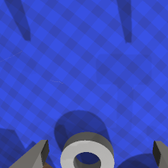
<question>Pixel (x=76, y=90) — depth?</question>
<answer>approximately 8.5 in</answer>
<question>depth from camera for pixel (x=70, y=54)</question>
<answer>approximately 8.2 in</answer>
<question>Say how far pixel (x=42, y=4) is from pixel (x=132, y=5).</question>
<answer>approximately 3.5 in</answer>
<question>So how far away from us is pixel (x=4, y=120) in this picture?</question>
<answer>approximately 9.3 in</answer>
